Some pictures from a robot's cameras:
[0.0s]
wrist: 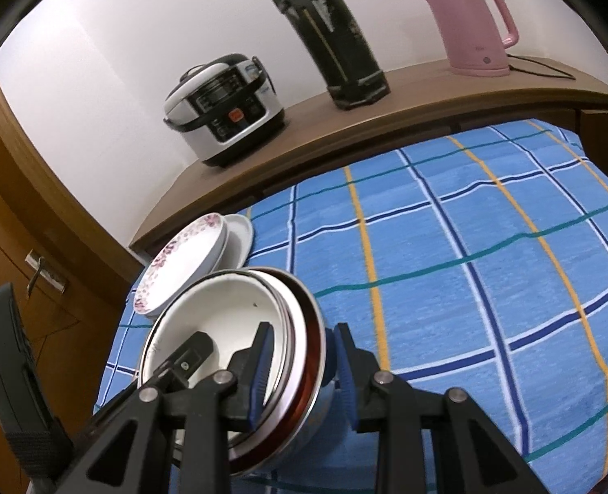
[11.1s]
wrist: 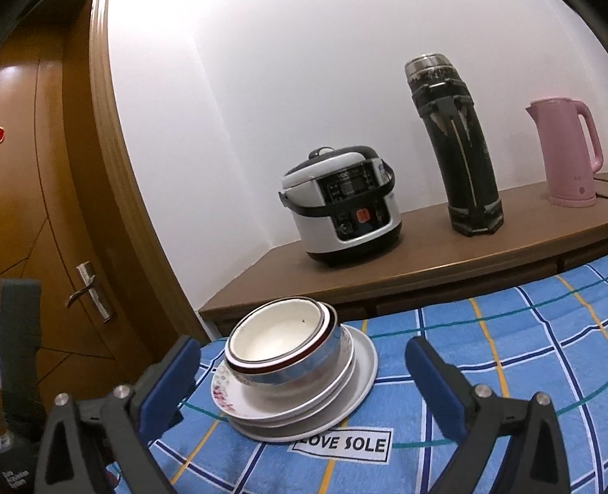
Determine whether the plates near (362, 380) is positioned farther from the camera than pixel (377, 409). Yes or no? yes
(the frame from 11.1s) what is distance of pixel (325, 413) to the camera around 204 mm
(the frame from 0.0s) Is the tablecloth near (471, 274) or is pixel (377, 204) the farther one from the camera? pixel (377, 204)
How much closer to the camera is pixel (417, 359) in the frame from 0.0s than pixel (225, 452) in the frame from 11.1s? 48 mm
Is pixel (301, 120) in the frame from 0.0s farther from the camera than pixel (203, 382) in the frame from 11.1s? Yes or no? yes
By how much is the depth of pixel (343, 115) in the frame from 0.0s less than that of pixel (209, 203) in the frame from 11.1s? 252 mm
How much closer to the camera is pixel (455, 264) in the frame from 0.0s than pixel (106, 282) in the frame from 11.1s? 319 mm
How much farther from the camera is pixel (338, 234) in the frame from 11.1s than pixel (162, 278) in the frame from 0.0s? 89 mm
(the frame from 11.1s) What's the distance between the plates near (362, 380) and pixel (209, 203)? around 569 mm
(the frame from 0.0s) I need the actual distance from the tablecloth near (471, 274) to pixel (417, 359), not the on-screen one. around 77 mm
